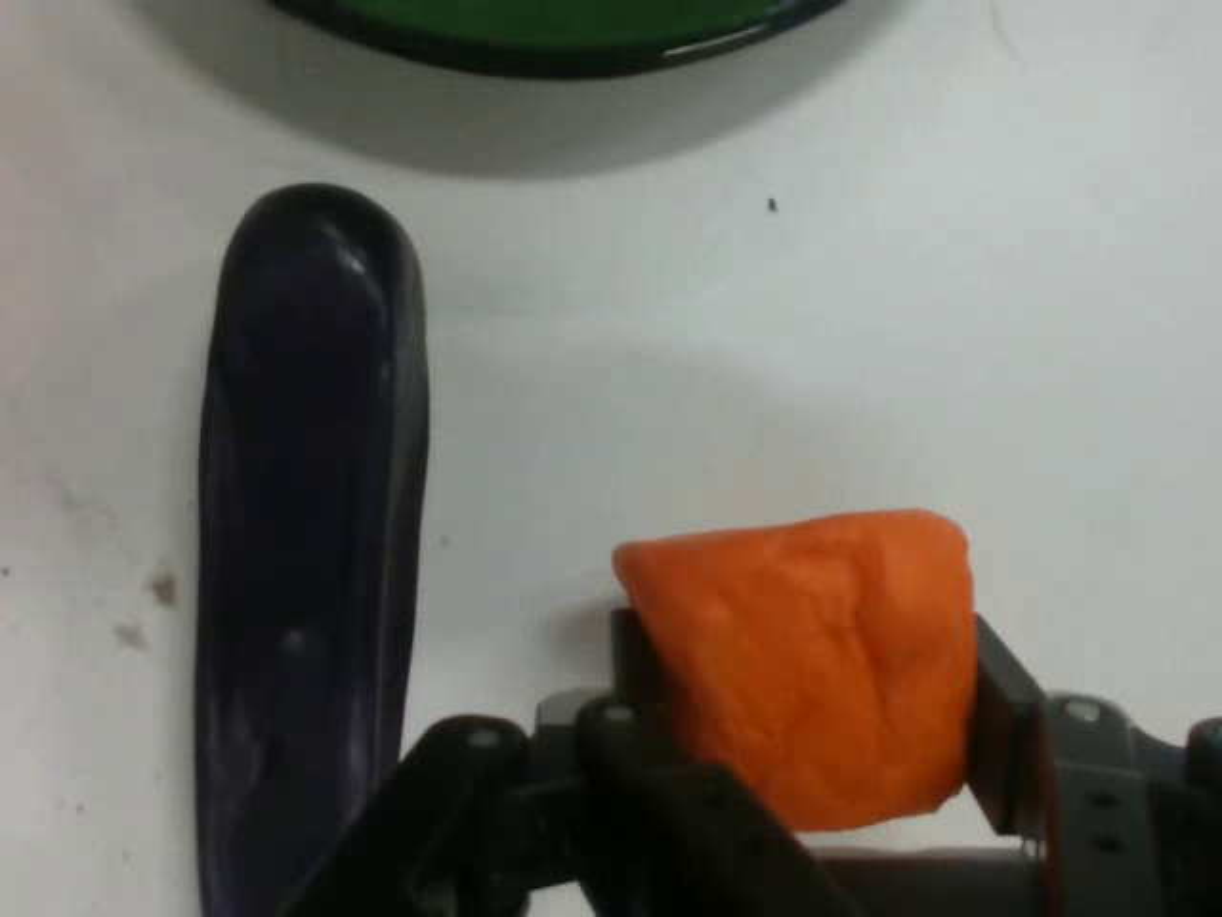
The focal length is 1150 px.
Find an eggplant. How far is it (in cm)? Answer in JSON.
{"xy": [306, 572], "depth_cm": 21.3}
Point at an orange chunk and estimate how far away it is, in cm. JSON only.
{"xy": [812, 660], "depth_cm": 14.9}
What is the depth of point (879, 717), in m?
0.15
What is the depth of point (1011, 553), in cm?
25.3
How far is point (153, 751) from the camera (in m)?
0.24
